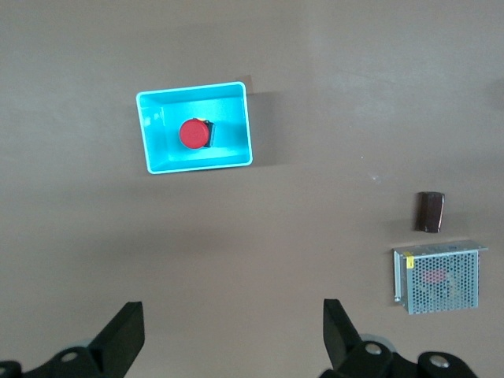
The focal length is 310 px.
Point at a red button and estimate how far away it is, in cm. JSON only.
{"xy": [194, 134], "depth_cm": 39.4}
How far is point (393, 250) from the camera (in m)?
0.502
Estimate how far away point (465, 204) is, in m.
0.484
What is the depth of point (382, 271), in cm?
50.9
